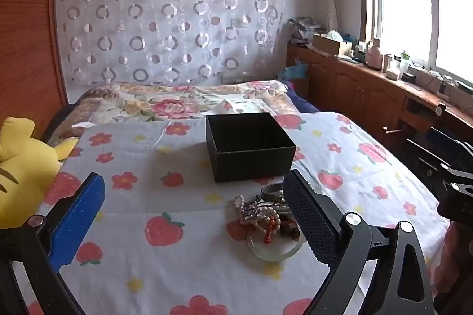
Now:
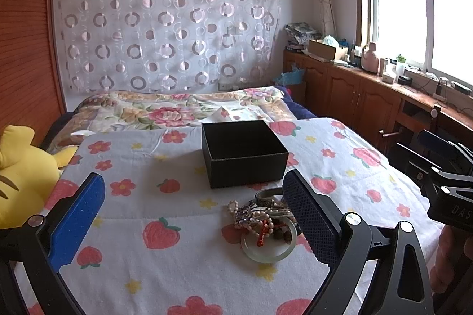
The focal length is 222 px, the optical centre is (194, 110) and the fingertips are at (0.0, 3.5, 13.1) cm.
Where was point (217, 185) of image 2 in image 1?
[223, 179]
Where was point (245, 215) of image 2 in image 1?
[251, 211]
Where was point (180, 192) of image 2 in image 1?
[184, 186]
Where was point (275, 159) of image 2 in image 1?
[282, 153]
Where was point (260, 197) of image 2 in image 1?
[267, 192]
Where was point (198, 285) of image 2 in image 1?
[203, 284]
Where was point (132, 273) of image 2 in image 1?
[133, 271]
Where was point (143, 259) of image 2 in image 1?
[146, 256]
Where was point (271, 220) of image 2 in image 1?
[278, 216]
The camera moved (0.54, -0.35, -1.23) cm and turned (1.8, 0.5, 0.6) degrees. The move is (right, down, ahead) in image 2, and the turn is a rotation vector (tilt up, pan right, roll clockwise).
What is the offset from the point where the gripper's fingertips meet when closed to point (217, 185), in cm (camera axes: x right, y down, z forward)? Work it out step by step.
In image 1: (223, 179)
Lens distortion: small
Corrected for the turn = (223, 179) rotated by (-1.8, -0.5, -0.6) degrees = (222, 186)
Shift in x = 222 - 217 = 5 px, too small to triangulate
Estimated depth ≈ 33.6 cm
Right of the camera ≈ 3.7 cm
Down from the camera ≈ 11.9 cm
From the fingertips = (right, down, depth) - fingertips = (3.7, 11.9, 33.6) - (0.0, 3.5, 13.1) = (3.7, 8.4, 20.5) cm
Between the fingers? no
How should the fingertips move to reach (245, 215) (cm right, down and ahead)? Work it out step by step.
In image 1: (251, 211)
Lens distortion: too large to triangulate
Estimated depth ≈ 26.2 cm
Right of the camera ≈ 6.7 cm
Down from the camera ≈ 13.7 cm
From the fingertips = (right, down, depth) - fingertips = (6.7, 13.7, 26.2) - (0.0, 3.5, 13.1) = (6.7, 10.2, 13.1) cm
Between the fingers? no
